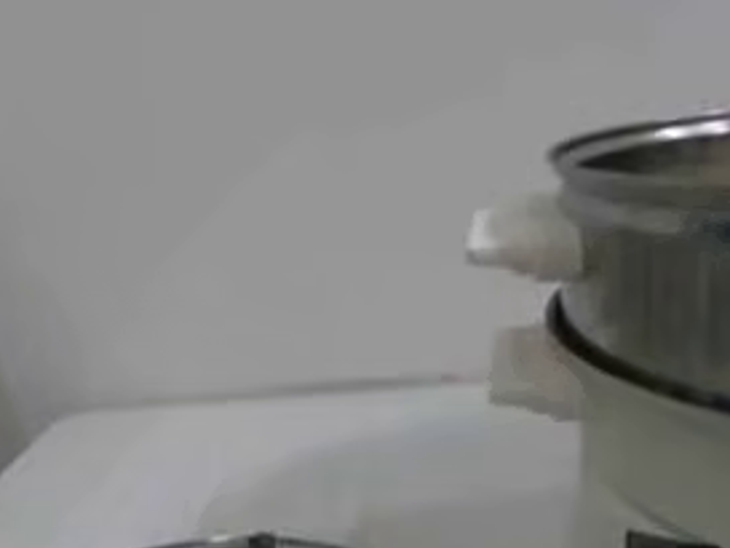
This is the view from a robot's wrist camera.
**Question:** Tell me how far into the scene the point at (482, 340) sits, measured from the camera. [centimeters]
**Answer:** Seen from the camera, the point at (482, 340) lies at a depth of 72.5 cm.

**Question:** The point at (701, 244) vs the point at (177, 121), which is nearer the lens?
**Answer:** In this photo, of the point at (701, 244) and the point at (177, 121), the one closer to the camera is the point at (701, 244).

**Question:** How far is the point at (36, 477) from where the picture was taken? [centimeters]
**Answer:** The range from the camera to the point at (36, 477) is 63.6 cm.

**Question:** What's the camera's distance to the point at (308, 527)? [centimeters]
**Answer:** From where the picture was taken, the point at (308, 527) is about 52.6 cm away.

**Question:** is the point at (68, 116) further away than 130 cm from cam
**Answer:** no

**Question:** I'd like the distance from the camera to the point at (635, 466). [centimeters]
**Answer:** In this image, the depth of the point at (635, 466) is roughly 31.8 cm.

